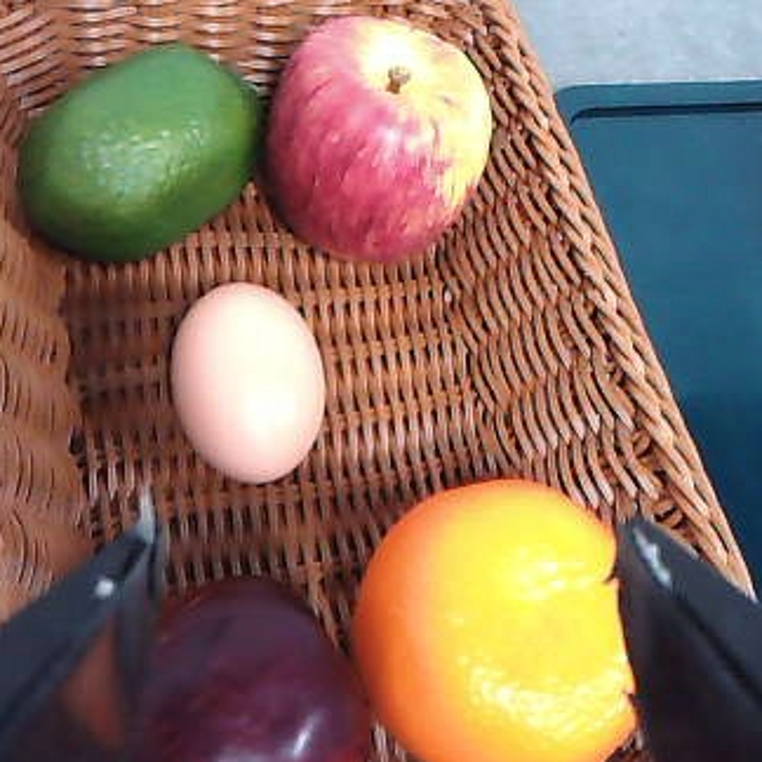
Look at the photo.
If I push the egg at (248,384) from its left side, will it move toward the centre or away from the centre of the photo?
toward the centre
To push the egg at (248,384) off the farther of the photo's left and right edges, which side of it do I poke, left or right?
left
